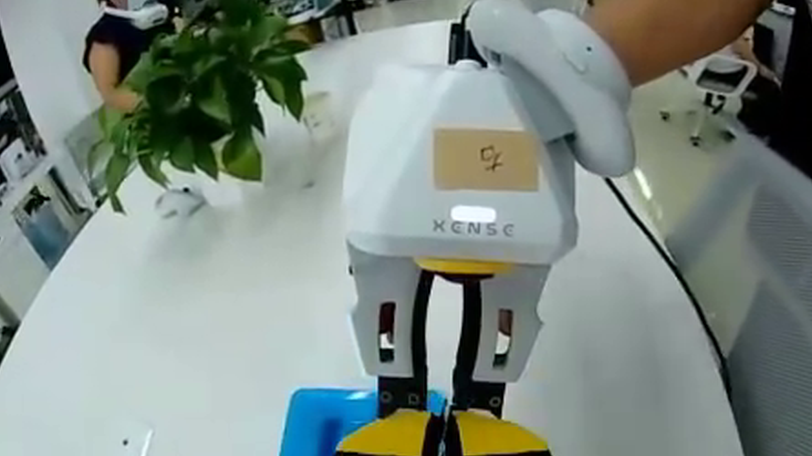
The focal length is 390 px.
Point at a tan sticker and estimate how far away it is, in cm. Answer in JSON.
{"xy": [473, 159], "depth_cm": 8.9}
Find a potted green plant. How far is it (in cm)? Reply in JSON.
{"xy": [201, 77], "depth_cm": 38.4}
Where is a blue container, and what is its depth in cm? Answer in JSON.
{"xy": [323, 414], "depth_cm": 29.1}
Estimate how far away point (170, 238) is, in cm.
55.4
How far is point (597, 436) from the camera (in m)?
0.262
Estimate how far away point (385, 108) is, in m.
0.101
